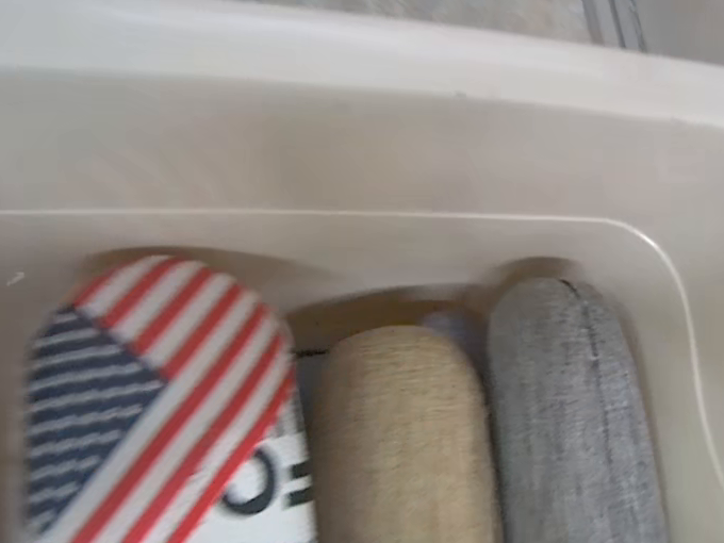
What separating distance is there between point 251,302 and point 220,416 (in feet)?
0.09

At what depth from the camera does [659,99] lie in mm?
145

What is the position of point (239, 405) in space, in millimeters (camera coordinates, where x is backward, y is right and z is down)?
(-170, -27, 29)

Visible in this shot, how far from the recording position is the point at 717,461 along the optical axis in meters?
0.18

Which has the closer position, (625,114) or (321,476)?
(625,114)

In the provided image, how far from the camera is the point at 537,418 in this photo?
197 millimetres

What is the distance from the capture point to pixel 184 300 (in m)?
0.17

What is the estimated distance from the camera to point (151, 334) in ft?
0.55

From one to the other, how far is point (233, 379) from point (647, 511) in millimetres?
115

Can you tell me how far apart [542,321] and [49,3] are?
14.0 centimetres

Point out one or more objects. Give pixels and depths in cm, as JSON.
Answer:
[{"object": "newsprint case", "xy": [165, 522], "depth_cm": 16.0}]

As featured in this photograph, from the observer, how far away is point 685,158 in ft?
0.52

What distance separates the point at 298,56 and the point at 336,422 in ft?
0.36

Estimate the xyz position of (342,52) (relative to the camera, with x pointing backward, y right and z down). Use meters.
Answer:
(-0.126, -0.002, -0.034)

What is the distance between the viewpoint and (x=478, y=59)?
0.13 meters

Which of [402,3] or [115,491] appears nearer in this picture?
[115,491]

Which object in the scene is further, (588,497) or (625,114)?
(588,497)

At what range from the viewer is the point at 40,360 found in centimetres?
16.4
